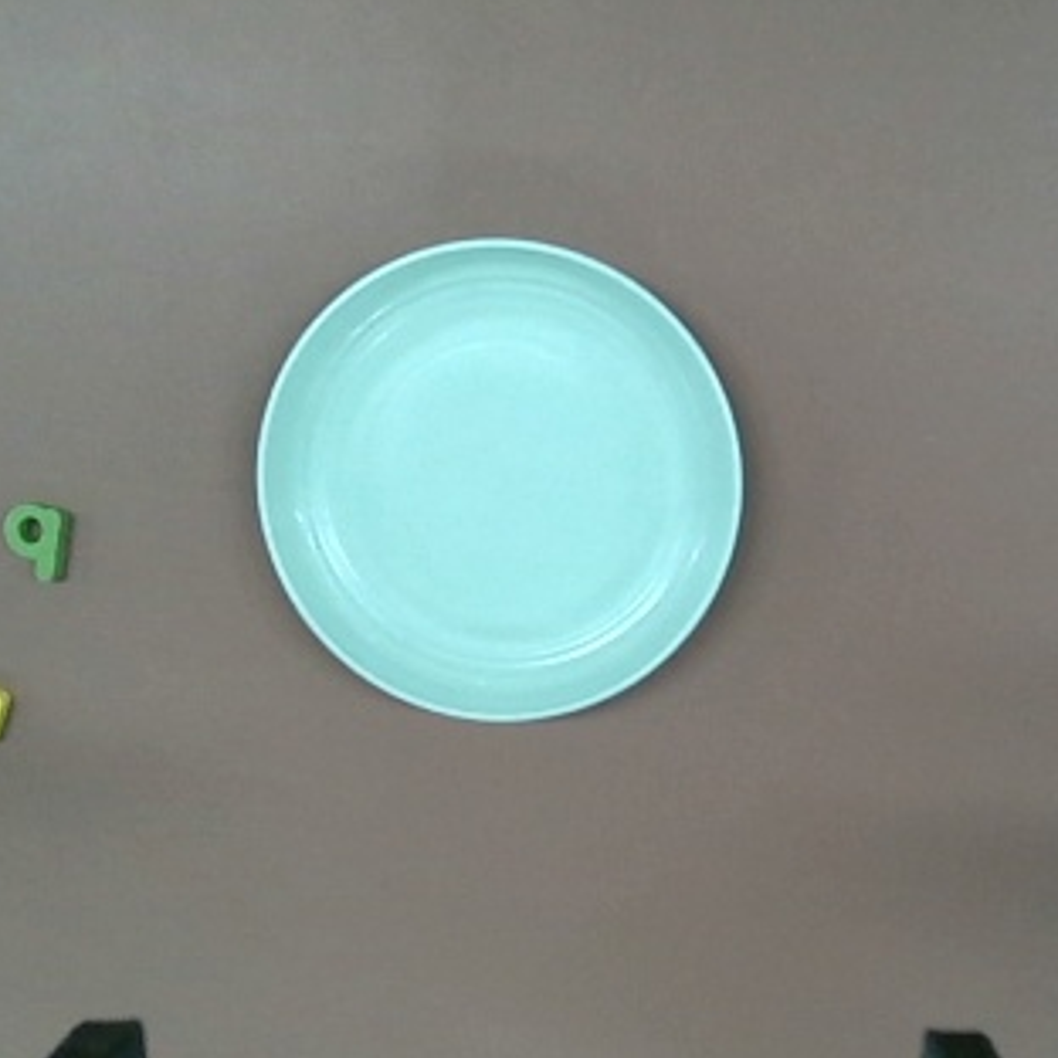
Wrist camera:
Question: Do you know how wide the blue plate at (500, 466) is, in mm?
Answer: Just about 198 mm.

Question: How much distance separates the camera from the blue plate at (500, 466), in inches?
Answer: Estimated at 21.9 in.

